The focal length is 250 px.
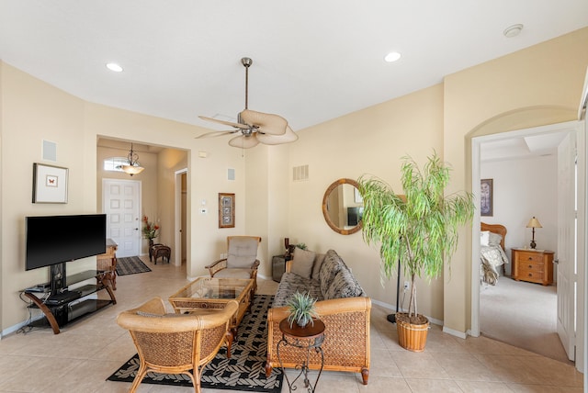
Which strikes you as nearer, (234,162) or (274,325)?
(274,325)

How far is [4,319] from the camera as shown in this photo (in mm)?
2809

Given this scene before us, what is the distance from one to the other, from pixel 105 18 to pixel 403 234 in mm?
3299

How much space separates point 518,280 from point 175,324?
20.4ft

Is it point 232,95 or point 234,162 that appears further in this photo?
point 234,162

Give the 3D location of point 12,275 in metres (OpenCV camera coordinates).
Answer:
(-3.29, 0.93, 2.91)

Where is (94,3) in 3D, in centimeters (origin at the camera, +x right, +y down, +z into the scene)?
(-152, -147, 190)

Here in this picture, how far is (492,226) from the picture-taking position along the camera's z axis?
221 inches

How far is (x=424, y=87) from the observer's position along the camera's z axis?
3258 millimetres

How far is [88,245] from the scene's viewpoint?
3520mm

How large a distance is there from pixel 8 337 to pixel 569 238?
601cm

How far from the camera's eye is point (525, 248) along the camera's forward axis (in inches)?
197

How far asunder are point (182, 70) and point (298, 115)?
1989mm

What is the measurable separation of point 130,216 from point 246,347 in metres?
6.43

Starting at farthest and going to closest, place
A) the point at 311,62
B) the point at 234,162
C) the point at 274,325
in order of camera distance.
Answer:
the point at 234,162
the point at 311,62
the point at 274,325

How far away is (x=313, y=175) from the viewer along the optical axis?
4.84 metres

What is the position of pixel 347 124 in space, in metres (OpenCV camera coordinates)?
(0.92, -1.23, 4.27)

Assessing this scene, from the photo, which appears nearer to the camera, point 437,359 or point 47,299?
point 437,359

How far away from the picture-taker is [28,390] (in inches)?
78.8

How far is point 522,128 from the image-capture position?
2.55m

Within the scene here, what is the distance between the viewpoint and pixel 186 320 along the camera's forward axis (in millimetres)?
1669

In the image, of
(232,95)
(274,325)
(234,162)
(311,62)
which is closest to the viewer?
(274,325)

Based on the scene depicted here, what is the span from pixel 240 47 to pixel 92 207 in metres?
3.40
